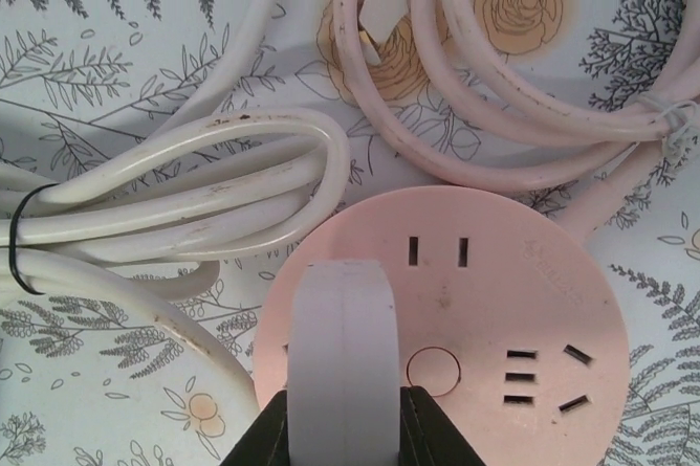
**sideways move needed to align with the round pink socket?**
Lining my fingers up with the round pink socket takes a sideways move of 41 mm right.

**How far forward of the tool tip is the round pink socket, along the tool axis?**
Depth-wise, along the approach, the round pink socket lies in front of the fingers by 25 mm.

